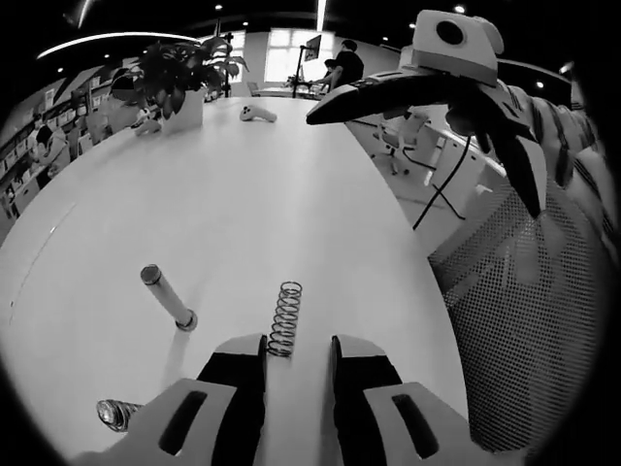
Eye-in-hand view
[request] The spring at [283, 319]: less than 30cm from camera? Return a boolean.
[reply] True
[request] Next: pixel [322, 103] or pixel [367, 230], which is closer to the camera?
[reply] pixel [322, 103]
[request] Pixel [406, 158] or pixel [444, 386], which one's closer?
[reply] pixel [444, 386]
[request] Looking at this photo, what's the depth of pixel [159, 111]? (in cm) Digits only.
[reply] 61.9
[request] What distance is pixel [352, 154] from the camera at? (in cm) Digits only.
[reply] 39.5
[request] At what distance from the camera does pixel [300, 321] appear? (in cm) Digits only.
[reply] 13.4
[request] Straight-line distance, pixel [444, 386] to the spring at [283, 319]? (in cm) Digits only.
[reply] 13.5
